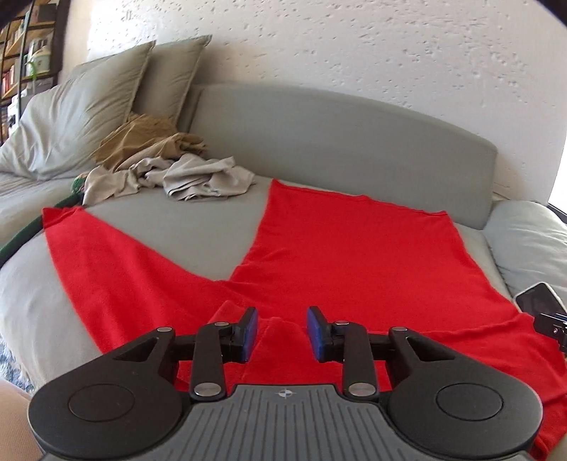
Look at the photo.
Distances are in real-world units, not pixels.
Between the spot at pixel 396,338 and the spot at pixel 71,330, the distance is 23.3cm.
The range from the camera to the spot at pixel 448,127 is 52.6cm.
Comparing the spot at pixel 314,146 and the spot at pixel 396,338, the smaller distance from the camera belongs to the spot at pixel 396,338.
